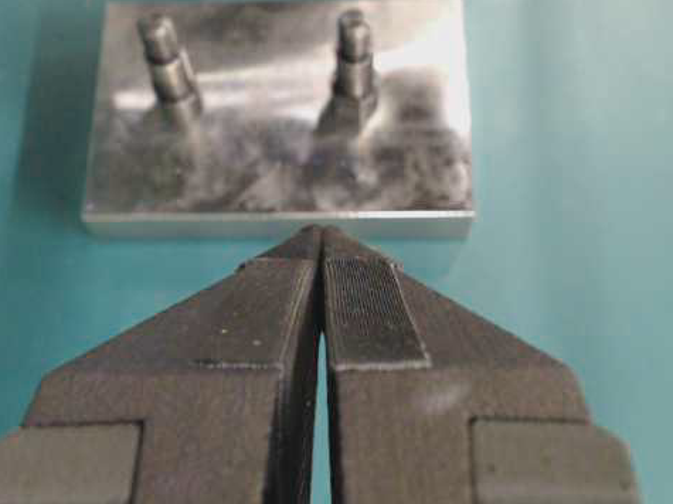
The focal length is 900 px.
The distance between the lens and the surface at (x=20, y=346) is 35.1 cm.
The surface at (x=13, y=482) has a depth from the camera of 7.5 cm.
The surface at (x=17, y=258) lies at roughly 36.5 cm from the camera.
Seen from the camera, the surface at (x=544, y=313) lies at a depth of 34.9 cm.
